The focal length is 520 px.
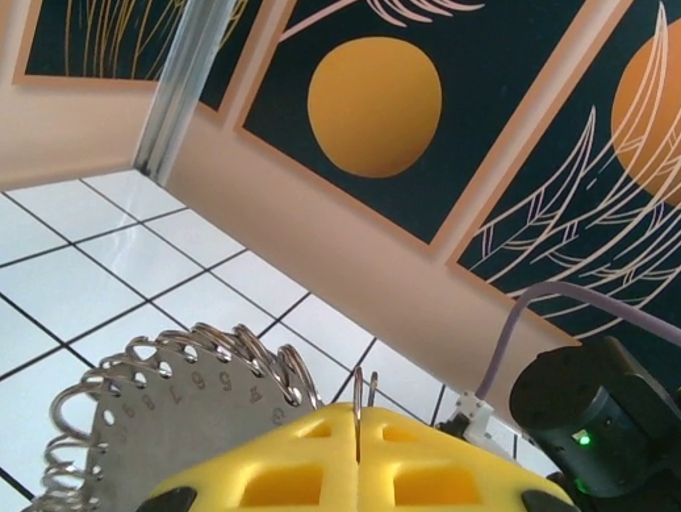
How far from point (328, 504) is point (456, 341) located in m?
0.67

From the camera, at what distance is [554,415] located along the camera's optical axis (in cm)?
27.1

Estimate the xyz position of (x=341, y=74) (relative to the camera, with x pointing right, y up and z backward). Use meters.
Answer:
(0.001, 0.234, -0.665)

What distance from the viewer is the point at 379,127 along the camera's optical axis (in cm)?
66.8

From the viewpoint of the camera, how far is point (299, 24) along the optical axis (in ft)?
2.18

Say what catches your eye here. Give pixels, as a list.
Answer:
- grey numbered plate (171,432)

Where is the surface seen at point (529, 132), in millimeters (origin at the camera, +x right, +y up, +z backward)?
(225, 147, -611)

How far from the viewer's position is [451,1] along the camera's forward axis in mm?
598

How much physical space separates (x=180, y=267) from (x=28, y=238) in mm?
148

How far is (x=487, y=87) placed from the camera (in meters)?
0.61

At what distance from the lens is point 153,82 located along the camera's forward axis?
2.294 ft

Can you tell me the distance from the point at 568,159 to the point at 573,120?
0.04 m

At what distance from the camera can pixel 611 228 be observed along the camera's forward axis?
610 millimetres

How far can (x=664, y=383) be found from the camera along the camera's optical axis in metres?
0.64

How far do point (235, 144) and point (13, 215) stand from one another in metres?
0.31

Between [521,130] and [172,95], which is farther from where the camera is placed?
[172,95]

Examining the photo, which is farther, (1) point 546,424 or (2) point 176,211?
(2) point 176,211

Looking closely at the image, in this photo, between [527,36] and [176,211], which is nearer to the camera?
[527,36]
